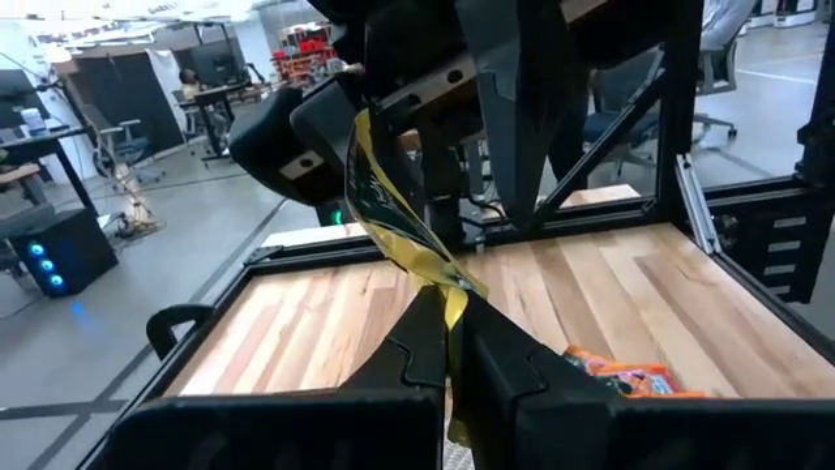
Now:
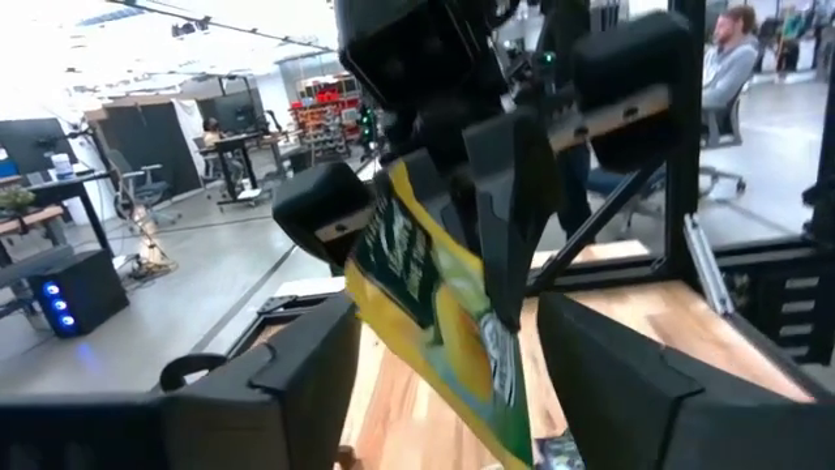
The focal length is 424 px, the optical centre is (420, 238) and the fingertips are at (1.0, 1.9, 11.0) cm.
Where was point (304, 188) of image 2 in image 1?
[257, 121]
